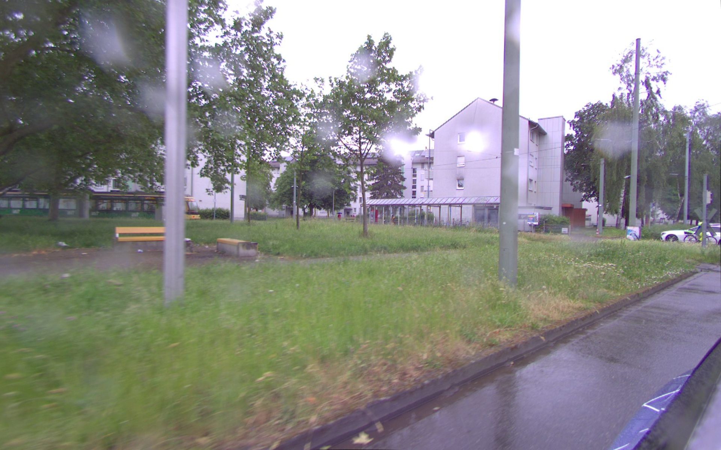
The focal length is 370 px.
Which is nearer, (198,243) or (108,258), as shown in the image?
(108,258)

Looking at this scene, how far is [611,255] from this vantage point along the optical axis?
9908 millimetres

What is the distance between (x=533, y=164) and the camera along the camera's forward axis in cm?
4143

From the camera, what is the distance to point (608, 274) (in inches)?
306

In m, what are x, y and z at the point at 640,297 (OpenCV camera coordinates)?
(5.42, 1.41, 7.09)

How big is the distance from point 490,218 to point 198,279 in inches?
1272

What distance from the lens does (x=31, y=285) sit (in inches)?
181

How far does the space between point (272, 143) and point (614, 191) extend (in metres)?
32.3

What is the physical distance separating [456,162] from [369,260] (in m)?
39.1

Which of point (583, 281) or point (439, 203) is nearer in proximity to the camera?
point (583, 281)

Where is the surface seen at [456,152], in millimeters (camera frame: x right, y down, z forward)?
(12006, -7894, 44487)

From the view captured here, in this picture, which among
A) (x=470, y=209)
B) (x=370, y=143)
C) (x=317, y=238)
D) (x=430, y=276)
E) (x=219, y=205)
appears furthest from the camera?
(x=219, y=205)

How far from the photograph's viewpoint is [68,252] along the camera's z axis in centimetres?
1088

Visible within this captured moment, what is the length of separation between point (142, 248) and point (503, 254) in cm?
1089

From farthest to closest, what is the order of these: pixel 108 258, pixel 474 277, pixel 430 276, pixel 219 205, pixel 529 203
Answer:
pixel 219 205, pixel 529 203, pixel 108 258, pixel 474 277, pixel 430 276

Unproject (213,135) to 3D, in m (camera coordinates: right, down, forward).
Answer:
(-4.92, -2.85, 12.91)

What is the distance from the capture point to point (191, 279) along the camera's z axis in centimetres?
532

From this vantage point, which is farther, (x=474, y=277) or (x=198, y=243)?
(x=198, y=243)

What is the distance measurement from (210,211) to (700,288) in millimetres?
44820

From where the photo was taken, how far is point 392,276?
6.64 m

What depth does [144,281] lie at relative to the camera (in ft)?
16.8

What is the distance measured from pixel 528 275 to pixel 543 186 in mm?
42309

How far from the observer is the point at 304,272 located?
698 centimetres
